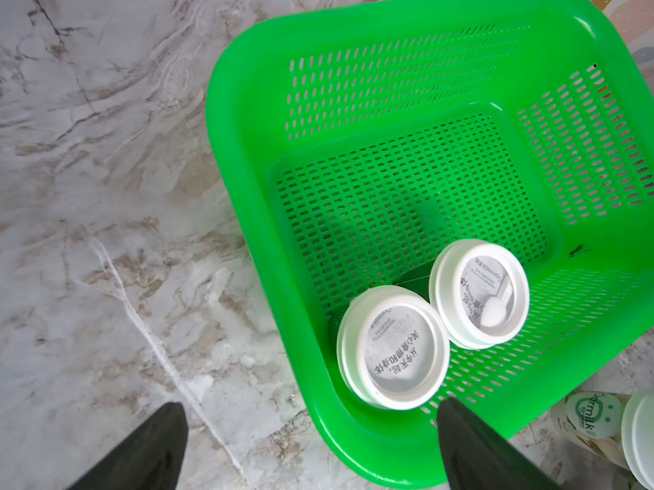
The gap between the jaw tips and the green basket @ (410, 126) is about 11.2 in.
